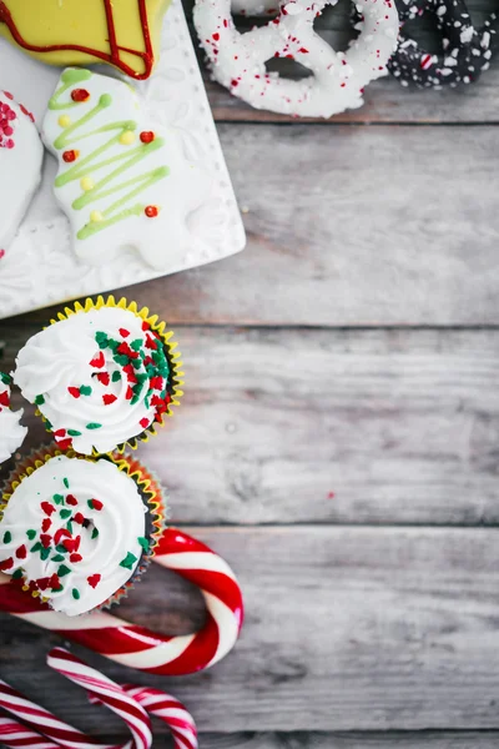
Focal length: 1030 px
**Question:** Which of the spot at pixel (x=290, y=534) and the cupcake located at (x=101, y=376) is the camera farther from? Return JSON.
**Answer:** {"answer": "spot at pixel (x=290, y=534)"}

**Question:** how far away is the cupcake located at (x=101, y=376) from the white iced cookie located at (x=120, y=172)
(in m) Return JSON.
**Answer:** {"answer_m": 0.088}

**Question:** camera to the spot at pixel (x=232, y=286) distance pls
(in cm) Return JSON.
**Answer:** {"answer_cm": 48.5}

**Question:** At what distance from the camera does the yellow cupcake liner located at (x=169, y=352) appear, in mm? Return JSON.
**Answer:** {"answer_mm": 447}

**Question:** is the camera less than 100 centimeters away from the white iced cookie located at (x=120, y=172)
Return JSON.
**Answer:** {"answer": true}

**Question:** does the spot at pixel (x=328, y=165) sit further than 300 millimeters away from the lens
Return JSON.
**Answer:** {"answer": true}

